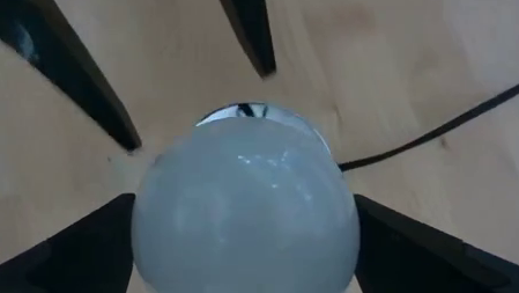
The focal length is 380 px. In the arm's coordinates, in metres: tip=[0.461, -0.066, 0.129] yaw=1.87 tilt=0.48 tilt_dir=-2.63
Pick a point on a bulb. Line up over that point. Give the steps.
Bulb: pixel (245, 215)
Spot straight below the gripper: (240, 206)
Offset right in the image ≈ 0.002 m
Offset up in the image ≈ -0.001 m
Image right, in the arm's axes = (cos(yaw), sin(yaw)) = (cos(1.87), sin(1.87)) = (-0.295, 0.956)
Image up, in the arm's axes = (-sin(yaw), cos(yaw)) = (-0.956, -0.295)
Move = offset right * image right + offset up * image up = 0.002 * (-0.295, 0.956) + (-0.001) * (-0.956, -0.295) = (0.000, 0.002) m
New position = tip + move = (0.461, -0.066) + (0.000, 0.002) = (0.461, -0.064) m
Length of the move = sqrt(0.000^2 + 0.002^2) = 0.002 m
Lined up to begin with (within 0.02 m)? 0.002 < 0.02, so yes
